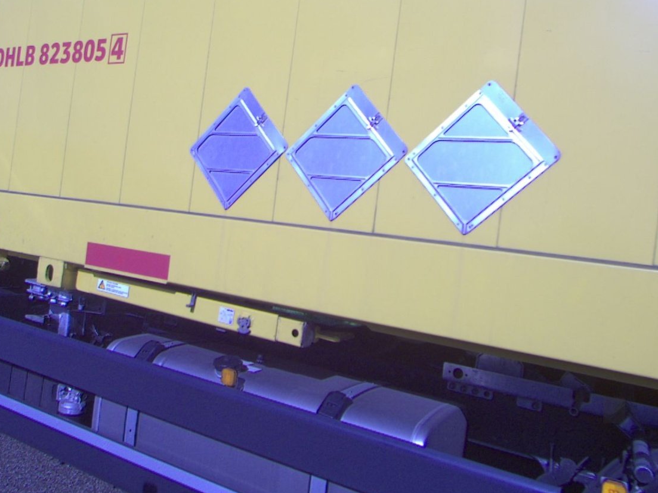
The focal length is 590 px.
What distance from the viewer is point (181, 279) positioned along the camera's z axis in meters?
2.35

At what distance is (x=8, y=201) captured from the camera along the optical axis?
2.86 m

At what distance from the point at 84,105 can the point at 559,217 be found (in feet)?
6.80

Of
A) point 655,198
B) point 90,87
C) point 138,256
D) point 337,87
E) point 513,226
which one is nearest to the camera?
point 655,198

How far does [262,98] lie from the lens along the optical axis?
221 centimetres

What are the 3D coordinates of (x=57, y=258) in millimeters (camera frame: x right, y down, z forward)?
(-1273, 54, 2654)

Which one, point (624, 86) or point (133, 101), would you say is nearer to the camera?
point (624, 86)

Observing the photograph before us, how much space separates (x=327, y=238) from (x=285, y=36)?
2.49 ft

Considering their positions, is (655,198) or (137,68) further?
(137,68)

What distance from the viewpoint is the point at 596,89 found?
1.76 m

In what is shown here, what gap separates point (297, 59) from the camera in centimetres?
216

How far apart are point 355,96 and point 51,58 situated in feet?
5.44

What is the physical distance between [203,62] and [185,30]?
18 centimetres

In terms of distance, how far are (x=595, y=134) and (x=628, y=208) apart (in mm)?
221

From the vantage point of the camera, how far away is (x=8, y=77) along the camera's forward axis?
2924 millimetres

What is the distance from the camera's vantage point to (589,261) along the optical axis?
5.74 feet

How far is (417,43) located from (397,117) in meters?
0.25

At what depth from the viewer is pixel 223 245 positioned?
2.27 meters

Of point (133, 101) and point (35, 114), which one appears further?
point (35, 114)

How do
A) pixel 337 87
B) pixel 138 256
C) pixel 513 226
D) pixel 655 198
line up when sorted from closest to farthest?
pixel 655 198 < pixel 513 226 < pixel 337 87 < pixel 138 256

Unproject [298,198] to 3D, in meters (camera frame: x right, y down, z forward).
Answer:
(-0.12, -0.17, 2.15)

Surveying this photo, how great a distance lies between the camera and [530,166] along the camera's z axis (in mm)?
1805

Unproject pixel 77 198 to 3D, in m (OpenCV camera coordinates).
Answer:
(-1.18, -0.22, 2.65)
